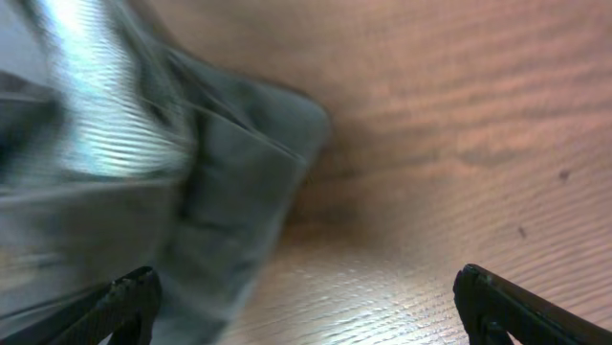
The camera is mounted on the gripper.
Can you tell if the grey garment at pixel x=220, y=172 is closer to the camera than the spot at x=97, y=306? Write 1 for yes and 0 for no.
0
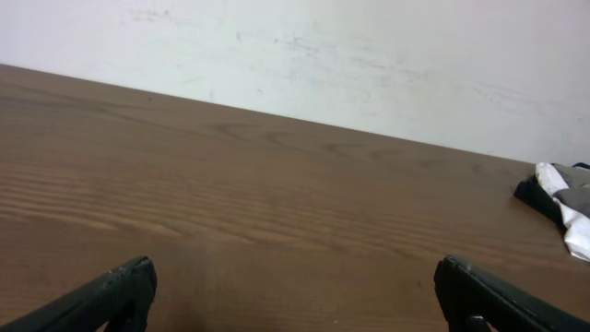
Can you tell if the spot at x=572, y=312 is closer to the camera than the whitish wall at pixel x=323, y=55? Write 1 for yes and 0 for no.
1
